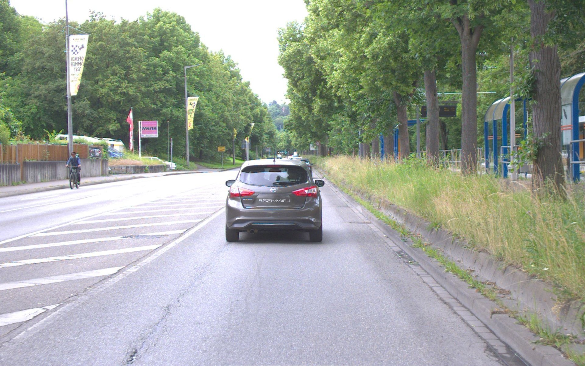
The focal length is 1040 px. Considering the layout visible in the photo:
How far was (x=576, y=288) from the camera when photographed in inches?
350

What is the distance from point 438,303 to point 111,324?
12.2 ft

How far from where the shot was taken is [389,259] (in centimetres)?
1598

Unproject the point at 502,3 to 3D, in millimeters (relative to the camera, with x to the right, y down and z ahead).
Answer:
(4643, -3810, 22847)

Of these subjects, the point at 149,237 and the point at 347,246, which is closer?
the point at 347,246

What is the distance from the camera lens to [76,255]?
15815 mm

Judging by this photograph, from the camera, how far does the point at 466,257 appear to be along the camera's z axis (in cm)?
1443

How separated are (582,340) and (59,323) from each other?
14.5ft

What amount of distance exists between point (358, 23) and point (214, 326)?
26408 mm

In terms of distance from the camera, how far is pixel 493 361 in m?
7.99

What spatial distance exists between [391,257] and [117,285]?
561cm

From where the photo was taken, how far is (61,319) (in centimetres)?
946

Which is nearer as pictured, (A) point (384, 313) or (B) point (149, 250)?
(A) point (384, 313)

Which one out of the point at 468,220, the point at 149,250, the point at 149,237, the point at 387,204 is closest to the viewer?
the point at 468,220

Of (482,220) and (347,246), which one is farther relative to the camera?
(347,246)

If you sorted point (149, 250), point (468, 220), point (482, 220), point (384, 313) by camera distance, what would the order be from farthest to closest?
point (149, 250) > point (468, 220) > point (482, 220) > point (384, 313)

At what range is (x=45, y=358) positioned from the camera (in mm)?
7661

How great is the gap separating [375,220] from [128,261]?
11.9m

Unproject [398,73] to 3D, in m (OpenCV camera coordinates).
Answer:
(3.62, -3.50, 34.87)

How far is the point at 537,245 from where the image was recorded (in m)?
10.5

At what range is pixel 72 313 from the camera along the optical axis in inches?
382

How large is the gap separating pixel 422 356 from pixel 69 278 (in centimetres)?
585

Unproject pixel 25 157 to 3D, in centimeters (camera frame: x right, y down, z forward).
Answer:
(-1341, -110, 5273)
